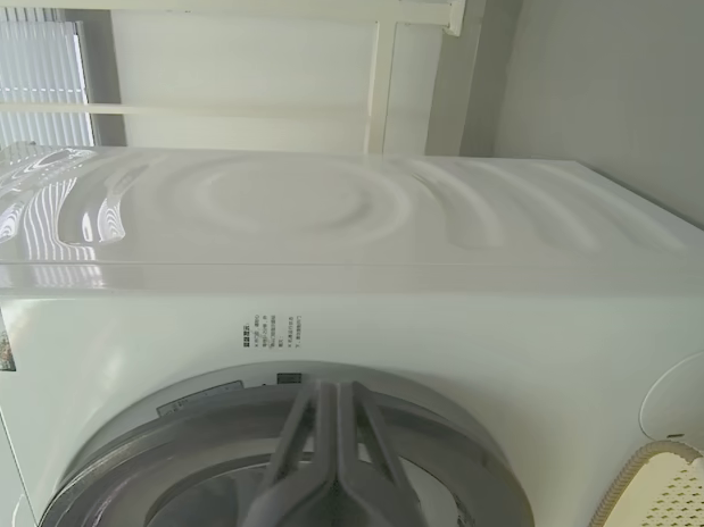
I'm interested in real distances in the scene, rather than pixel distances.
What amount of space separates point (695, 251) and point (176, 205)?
52.5cm

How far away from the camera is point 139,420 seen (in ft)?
1.46

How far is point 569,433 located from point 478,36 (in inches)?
34.33

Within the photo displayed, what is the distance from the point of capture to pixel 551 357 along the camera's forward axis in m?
0.49

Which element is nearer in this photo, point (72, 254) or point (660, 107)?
point (72, 254)

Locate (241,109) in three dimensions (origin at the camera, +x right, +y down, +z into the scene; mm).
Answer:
(-263, -350, 1338)

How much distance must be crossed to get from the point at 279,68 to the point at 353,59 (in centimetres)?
16.6

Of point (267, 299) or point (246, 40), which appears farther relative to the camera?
point (246, 40)

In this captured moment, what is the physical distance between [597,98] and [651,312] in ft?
1.64

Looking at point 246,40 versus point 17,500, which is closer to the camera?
point 17,500

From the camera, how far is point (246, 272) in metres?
0.46

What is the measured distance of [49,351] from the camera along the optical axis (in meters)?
0.42

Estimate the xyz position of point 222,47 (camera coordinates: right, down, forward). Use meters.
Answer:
(-0.292, -0.469, 1.286)

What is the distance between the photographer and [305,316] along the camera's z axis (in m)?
0.44

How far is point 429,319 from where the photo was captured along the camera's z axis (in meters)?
0.46

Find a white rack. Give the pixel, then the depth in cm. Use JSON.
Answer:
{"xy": [184, 1], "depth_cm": 120.9}

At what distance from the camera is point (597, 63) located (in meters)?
0.89

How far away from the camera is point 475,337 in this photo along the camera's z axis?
470mm
